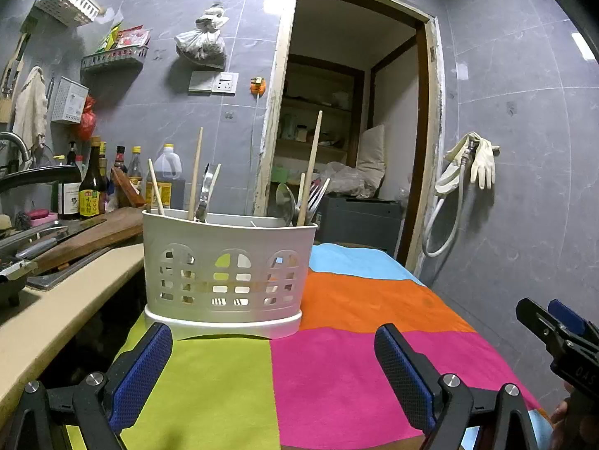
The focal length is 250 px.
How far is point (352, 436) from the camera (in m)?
0.150
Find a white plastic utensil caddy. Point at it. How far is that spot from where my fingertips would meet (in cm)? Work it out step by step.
Where the fingertips would meet: pixel (270, 319), depth ≈ 13.1 cm
White plastic utensil caddy: pixel (229, 274), depth ≈ 24.0 cm
Forward = object depth − fingertip depth = 24.0 − 13.1 = 10.9 cm
Right of the fingertips ≈ -4.0 cm
Down from the fingertips ≈ -1.5 cm
Total distance = √(forward² + right² + down²) = √(10.9² + (-4.0)² + (-1.5)²) = 11.7 cm
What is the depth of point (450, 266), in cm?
89.8
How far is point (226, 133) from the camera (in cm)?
80.4
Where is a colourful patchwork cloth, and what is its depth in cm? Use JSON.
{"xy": [254, 425], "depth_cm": 15.4}
